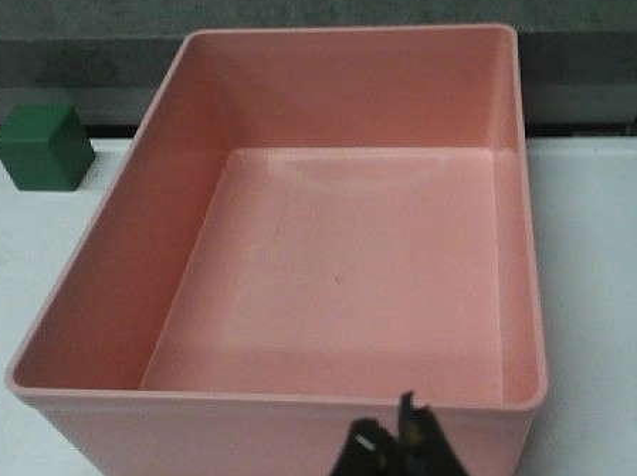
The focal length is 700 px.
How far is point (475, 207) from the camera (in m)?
0.520
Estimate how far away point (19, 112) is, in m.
0.555
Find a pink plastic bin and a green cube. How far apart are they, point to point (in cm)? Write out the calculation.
Pink plastic bin: at (304, 252), depth ≈ 49.8 cm
Green cube: at (44, 150), depth ≈ 53.6 cm
Offset in the image plane ≈ 21.6 cm
Depth offset = 53.6 − 49.8 = 3.8 cm
Total distance = √(offset in the image plane² + depth offset²) = √(21.6² + 3.8²) = 21.9 cm
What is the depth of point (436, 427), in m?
0.108
